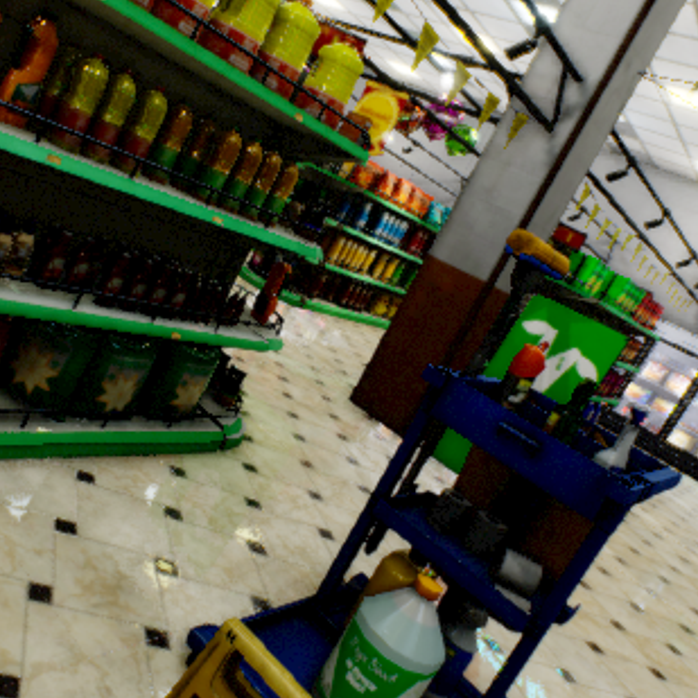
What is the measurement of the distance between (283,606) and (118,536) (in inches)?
29.3

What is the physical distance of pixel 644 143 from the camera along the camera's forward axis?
14185 millimetres

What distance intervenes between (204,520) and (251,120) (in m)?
2.17

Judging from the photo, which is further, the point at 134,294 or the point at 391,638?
the point at 134,294

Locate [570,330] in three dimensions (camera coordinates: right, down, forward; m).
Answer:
(1.79, -0.16, 6.40)

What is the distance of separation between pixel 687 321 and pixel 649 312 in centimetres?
467

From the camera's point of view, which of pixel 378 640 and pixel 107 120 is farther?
pixel 107 120

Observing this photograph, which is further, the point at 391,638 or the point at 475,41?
the point at 475,41

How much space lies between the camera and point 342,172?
33.4 ft

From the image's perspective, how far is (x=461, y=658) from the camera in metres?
2.85

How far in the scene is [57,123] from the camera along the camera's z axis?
2.45 m

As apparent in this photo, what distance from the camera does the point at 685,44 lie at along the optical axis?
903 cm

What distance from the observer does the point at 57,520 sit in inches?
111

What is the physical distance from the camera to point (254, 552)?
3432mm

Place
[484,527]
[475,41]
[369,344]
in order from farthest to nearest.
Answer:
[369,344] → [475,41] → [484,527]

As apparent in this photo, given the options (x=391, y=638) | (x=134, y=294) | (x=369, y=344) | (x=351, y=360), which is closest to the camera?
(x=391, y=638)

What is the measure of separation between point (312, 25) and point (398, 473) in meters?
2.08

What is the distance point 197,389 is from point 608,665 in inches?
110

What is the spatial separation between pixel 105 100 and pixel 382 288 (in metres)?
9.69

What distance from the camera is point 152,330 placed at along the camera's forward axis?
330 cm

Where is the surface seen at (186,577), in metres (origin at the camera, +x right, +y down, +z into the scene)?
(-0.69, 0.94, 2.95)

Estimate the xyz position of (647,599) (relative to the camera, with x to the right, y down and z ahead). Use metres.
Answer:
(2.18, 1.88, 5.93)

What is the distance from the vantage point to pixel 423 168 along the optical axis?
18251mm
